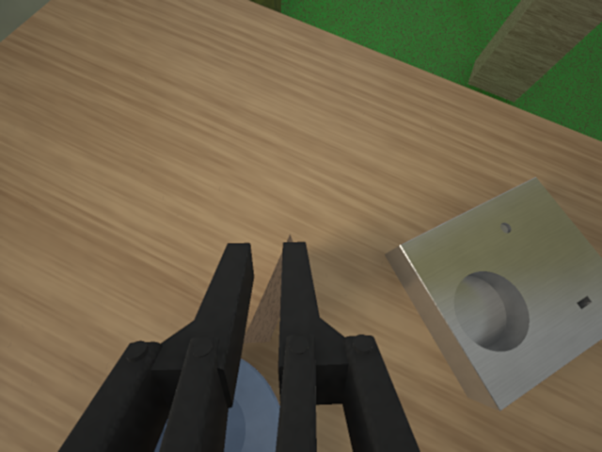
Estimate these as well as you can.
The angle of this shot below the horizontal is 71°.
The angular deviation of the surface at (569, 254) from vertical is 90°.
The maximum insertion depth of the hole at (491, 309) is 2 cm.
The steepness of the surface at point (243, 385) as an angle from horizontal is 33°.
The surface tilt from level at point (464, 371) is 90°.
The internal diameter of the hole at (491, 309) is 5 cm.
